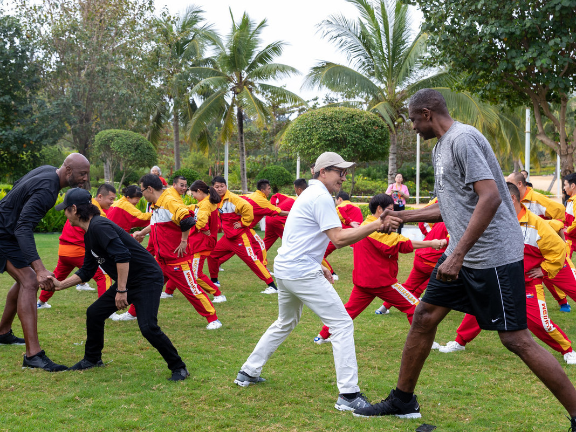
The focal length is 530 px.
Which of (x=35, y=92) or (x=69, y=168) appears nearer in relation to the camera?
(x=69, y=168)

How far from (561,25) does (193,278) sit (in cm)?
999

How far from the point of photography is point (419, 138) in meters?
29.6

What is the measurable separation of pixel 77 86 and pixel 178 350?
20472 mm

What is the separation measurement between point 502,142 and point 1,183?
81.8ft

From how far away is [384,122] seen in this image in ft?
65.6

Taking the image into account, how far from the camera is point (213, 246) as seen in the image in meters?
8.76

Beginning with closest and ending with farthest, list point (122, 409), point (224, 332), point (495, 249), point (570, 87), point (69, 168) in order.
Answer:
point (495, 249) < point (122, 409) < point (69, 168) < point (224, 332) < point (570, 87)

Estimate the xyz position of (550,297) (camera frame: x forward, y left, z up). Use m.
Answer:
(8.66, -4.22, -1.32)

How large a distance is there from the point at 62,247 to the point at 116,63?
17.7 m

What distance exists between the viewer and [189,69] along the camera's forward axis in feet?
83.4

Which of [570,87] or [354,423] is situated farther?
[570,87]

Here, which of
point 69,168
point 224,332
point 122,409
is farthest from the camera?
point 224,332

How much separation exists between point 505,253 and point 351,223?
2.59m

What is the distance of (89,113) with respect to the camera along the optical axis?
2412 cm

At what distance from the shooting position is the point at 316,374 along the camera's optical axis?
5.03 meters

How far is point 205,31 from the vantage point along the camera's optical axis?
82.7ft

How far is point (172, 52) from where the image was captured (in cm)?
2719

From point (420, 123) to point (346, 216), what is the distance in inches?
202

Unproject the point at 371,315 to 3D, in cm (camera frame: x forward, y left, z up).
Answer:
(752, -117, -141)

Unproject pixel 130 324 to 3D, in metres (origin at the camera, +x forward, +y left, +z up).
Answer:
(6.78, 2.02, -1.40)

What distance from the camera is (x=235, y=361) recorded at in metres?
5.42

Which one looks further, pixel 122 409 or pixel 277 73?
pixel 277 73
